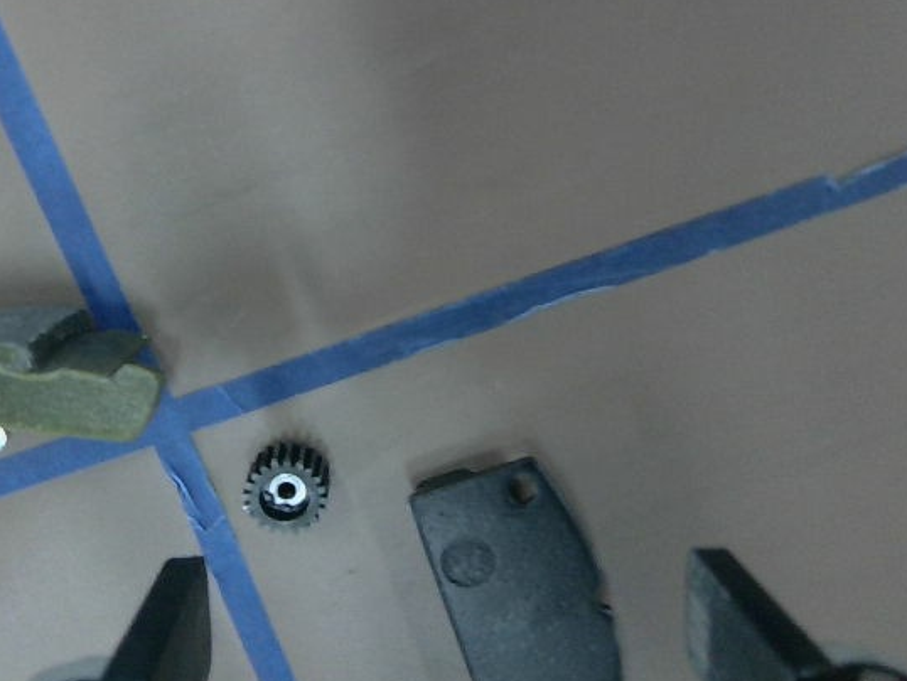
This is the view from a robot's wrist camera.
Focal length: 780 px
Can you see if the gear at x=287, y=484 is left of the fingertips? Yes.
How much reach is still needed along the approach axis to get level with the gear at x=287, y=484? 4.5 cm.
